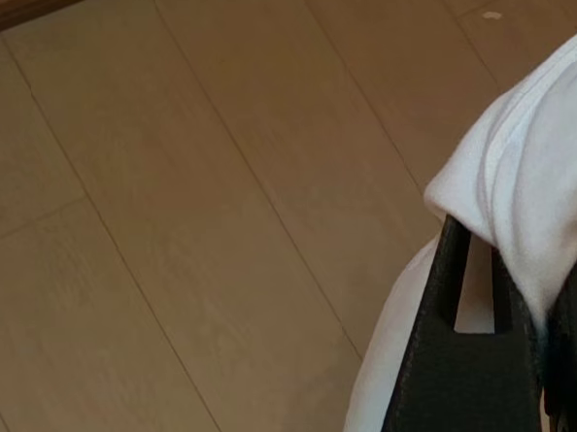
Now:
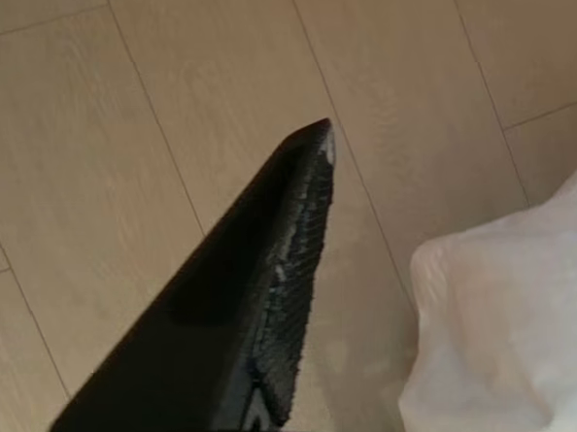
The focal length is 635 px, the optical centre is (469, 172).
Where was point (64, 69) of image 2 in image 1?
[54, 257]
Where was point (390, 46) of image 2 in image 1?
[336, 182]
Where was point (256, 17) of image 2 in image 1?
[216, 181]
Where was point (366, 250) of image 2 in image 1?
[343, 369]
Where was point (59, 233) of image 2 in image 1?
[61, 406]
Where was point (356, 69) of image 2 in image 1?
[308, 208]
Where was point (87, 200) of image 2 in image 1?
[84, 370]
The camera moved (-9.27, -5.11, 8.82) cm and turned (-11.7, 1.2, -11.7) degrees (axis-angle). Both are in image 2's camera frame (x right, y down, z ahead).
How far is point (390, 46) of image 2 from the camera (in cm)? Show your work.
In image 1: (336, 182)
Lens distortion: small
With the camera's turn undone = (336, 182) rotated by (11.7, -1.2, 11.7) degrees = (333, 22)
Parallax in x = 333 - 390 = -57 px
Pixels from centre = 333 - 469 = -136 px
Depth = (focal length * move right - pixels from centre * move ahead) / parallax = (635 * (-9.27) - (-136) * 8.82) / (-57) = (-5886.45 - (-1199.52)) / (-57) = -4686.93 / (-57) = 82.2 cm
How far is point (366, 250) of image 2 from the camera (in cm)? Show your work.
In image 1: (343, 369)
Lens distortion: small
With the camera's turn undone = (343, 369) rotated by (11.7, -1.2, 11.7) degrees = (311, 205)
Parallax in x = 311 - 366 = -55 px
Pixels from centre = 311 - 469 = -158 px
Depth = (focal length * move right - pixels from centre * move ahead) / parallax = (635 * (-9.27) - (-158) * 8.82) / (-55) = (-5886.45 - (-1393.56)) / (-55) = -4492.89 / (-55) = 81.7 cm
